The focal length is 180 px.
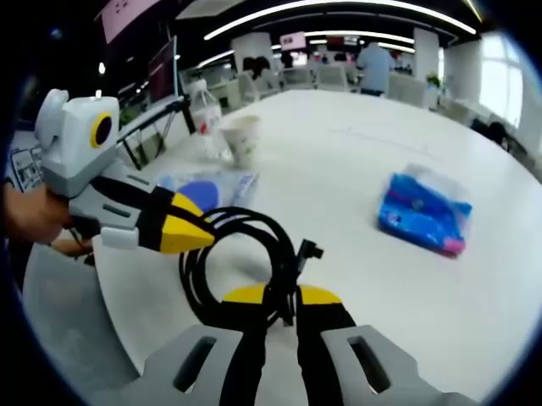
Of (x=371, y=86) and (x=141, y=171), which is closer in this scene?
(x=141, y=171)

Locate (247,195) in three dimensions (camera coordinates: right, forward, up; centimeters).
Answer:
(-4.6, 26.4, 1.5)

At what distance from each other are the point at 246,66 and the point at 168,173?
8.547 feet

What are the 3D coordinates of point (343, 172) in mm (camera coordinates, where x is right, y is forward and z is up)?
(104, 272, 53)

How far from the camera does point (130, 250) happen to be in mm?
214

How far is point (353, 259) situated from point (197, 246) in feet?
0.49

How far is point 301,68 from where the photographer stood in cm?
203.8

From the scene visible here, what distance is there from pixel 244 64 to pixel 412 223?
2.94 meters

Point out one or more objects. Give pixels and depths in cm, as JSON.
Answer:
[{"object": "blue tissue pack", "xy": [423, 211], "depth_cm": 17.1}]

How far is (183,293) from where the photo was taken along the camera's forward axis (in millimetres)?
162

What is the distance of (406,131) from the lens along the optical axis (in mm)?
377

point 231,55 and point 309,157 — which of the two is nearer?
point 309,157

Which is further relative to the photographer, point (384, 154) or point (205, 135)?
point (205, 135)

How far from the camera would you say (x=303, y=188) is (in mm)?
259

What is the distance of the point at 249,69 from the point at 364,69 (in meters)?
1.62

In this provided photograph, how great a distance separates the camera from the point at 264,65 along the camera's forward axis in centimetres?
198.1

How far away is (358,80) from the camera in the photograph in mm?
1937

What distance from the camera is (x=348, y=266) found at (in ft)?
0.54
